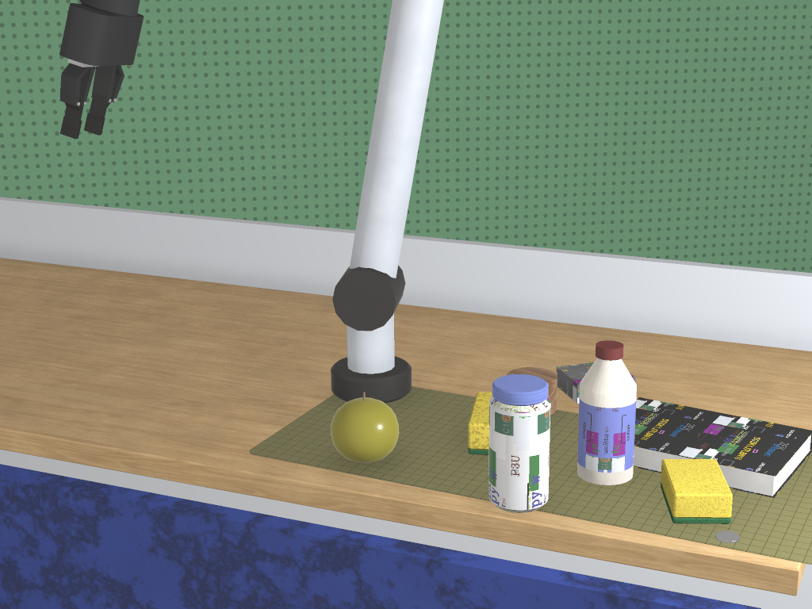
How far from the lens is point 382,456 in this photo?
59.21 inches

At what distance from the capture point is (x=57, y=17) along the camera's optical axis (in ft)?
12.03

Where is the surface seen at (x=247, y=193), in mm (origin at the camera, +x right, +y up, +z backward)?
(-464, 327, -3890)

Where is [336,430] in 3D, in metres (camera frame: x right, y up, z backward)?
(-0.078, -0.142, -1.498)

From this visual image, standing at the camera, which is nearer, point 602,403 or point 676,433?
point 602,403

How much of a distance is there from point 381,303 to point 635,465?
14.95 inches

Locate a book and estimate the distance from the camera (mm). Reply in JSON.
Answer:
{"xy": [722, 440], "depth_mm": 1508}

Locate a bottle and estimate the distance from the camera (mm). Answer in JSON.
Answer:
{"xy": [607, 419], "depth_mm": 1436}

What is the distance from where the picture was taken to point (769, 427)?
154.5cm

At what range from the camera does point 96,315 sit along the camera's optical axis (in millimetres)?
2084

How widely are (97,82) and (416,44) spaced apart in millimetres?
431

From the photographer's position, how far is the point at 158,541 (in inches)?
43.10

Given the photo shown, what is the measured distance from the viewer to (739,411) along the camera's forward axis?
5.467 feet

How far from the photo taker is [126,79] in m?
3.74

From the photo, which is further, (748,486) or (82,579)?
(748,486)

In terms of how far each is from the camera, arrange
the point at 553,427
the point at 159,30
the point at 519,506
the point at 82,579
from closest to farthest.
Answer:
1. the point at 82,579
2. the point at 519,506
3. the point at 553,427
4. the point at 159,30

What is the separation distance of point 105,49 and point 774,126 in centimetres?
289.5

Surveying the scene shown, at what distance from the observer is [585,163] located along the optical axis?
402.8cm

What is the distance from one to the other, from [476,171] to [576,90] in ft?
1.25
